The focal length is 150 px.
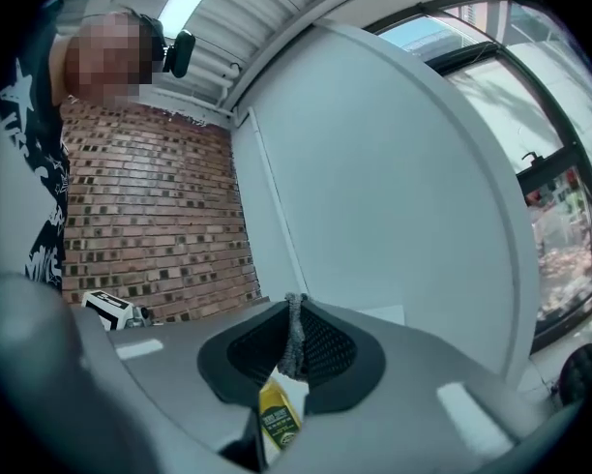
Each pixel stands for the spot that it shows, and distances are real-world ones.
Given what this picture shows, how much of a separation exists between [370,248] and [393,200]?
18.9 centimetres

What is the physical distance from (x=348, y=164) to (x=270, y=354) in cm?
62.5

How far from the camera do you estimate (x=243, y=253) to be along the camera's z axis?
0.957 m

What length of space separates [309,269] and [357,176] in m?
0.466

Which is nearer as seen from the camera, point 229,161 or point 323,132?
point 323,132

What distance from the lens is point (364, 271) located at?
0.523m

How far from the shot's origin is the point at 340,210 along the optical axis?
0.572 meters

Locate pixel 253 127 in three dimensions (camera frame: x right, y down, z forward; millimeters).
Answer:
(-312, -799, 891)

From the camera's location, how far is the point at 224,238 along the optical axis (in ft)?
2.933

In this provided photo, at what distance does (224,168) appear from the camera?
1.034 meters

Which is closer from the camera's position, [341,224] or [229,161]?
[341,224]

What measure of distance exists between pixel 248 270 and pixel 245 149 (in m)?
0.914

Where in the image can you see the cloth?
[295, 340]

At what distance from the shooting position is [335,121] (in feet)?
1.776

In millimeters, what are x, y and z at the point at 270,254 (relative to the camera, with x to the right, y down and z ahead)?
(-153, 107, 864)

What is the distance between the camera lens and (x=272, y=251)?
85.2cm

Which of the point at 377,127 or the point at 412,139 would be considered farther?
the point at 377,127

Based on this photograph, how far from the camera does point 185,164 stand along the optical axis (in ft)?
2.598
